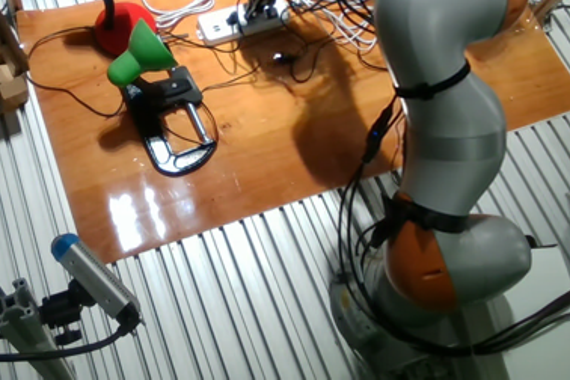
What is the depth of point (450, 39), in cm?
88.1
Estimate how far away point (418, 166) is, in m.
0.961
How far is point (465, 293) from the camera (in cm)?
94.7
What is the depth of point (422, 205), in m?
0.949
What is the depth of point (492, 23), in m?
0.896
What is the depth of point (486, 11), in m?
0.881
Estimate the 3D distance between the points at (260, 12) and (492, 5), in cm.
68.4
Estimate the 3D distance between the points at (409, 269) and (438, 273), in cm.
3.8
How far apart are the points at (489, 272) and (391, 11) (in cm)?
38.9
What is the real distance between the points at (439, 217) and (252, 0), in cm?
73.8
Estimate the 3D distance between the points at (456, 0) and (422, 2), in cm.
4.2
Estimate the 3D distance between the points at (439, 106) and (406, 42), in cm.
10.1
